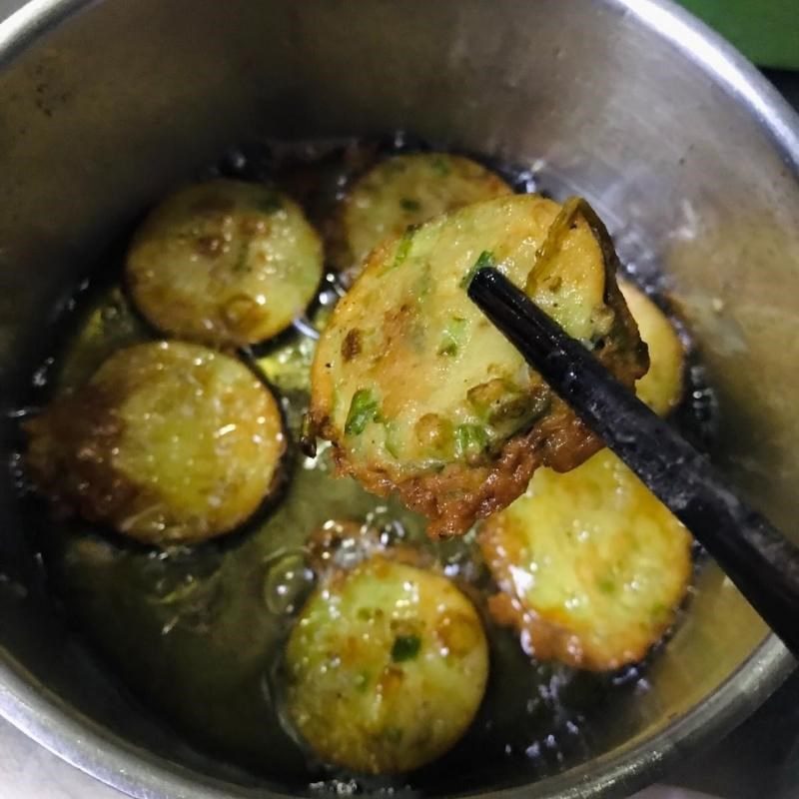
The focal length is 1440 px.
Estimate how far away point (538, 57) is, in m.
0.335
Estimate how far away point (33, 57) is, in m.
0.300
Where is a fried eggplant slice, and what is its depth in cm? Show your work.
Pixel: (459, 366)
Opposite edges: (364, 485), (582, 216)
Apparent size = √((582 - 364)² + (485 - 216)²) = 346 px
True size ≈ 6.3 cm
Depth = focal length · true size / apparent size = 1440 · 6.3 / 346 = 26.2 cm
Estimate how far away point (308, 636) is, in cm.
32.0
